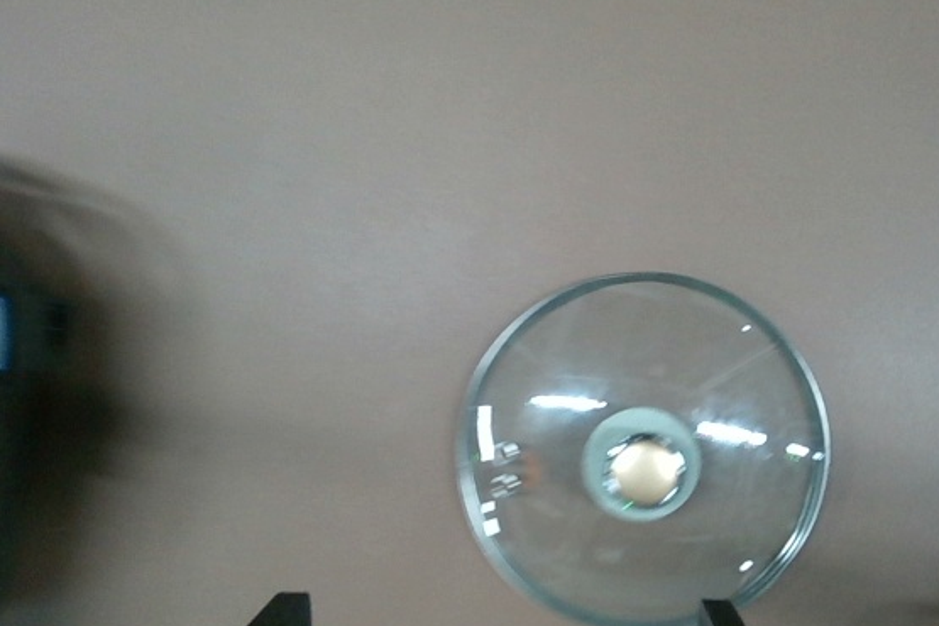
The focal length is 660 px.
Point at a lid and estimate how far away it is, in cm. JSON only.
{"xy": [645, 449], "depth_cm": 38.2}
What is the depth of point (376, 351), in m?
0.440
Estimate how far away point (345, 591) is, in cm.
45.1
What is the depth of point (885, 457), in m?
0.422
